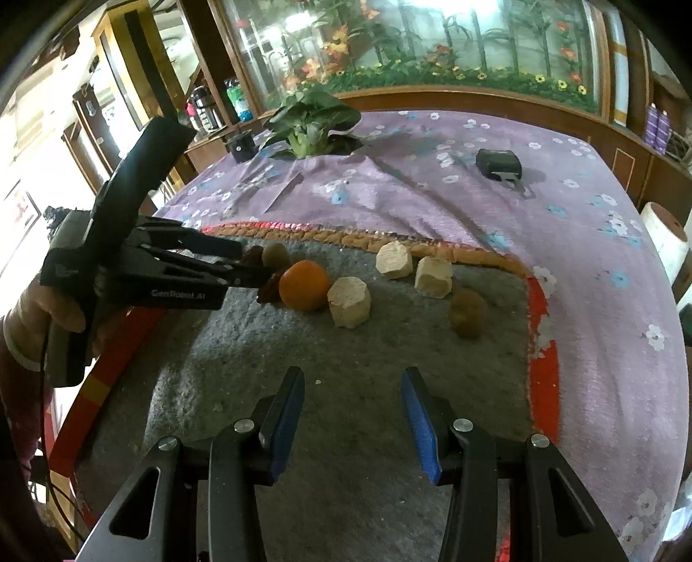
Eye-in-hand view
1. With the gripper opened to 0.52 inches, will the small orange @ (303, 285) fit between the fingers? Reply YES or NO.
NO
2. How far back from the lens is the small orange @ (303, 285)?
about 0.164 metres
